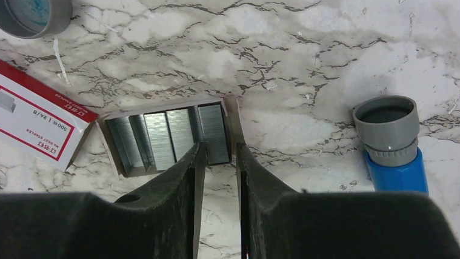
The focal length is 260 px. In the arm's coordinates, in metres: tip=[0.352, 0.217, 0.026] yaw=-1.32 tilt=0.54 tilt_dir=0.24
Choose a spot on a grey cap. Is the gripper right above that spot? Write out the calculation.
Grey cap: at (385, 116)
Going straight down, the gripper lands at: (222, 142)
Gap right in the image ~ 0.084 m
Gap up in the image ~ 0.022 m
Image right, in the arm's axes = (cos(yaw), sin(yaw)) = (cos(-1.32), sin(-1.32)) = (0.248, -0.969)
Image up, in the arm's axes = (-sin(yaw), cos(yaw)) = (0.969, 0.248)
Move = gap right * image right + gap up * image up = 0.084 * (0.248, -0.969) + 0.022 * (0.969, 0.248) = (0.042, -0.076) m
Target = tip + move = (0.352, 0.217) + (0.042, -0.076) = (0.394, 0.141) m
Length of the move = sqrt(0.042**2 + (-0.076)**2) = 0.087 m
Lined up (within 0.02 m)? 0.087 >= 0.02, so no
